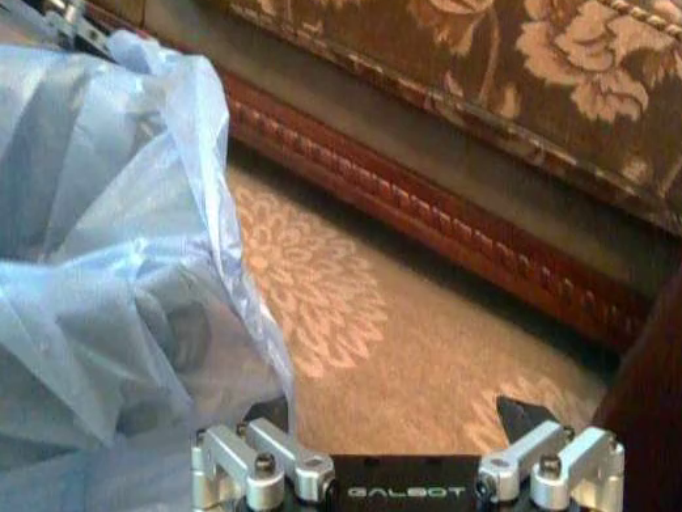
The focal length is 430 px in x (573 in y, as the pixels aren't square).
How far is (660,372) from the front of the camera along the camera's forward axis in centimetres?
35.6

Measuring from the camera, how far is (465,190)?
28.98 inches

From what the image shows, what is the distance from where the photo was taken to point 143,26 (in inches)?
34.69

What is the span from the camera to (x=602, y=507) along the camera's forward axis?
0.455 ft

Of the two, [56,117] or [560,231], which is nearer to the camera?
[56,117]

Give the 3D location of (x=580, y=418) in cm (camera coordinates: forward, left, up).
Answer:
(67.3, -39.7, -20.1)

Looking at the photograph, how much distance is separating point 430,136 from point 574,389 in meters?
0.425

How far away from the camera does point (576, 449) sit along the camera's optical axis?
0.131 meters

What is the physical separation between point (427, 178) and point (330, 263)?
0.209 metres

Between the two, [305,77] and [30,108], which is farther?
[305,77]

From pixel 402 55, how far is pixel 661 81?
350mm

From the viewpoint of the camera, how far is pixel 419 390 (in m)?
0.610

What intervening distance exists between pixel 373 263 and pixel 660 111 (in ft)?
1.611

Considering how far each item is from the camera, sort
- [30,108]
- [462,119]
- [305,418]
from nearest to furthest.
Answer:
[30,108] < [305,418] < [462,119]

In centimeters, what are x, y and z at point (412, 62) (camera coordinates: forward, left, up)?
(63.0, -10.7, 21.5)

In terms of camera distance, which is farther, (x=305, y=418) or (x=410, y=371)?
(x=410, y=371)

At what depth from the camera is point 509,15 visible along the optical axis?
22.85 inches

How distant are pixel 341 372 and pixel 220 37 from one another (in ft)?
1.759

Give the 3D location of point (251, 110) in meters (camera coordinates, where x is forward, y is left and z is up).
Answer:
(0.831, 0.168, 0.207)

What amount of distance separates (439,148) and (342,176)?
0.595 ft

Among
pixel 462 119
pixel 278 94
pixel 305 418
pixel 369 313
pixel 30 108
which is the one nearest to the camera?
pixel 30 108

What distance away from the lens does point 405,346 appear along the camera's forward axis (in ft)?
2.220

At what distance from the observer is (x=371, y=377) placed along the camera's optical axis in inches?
23.55
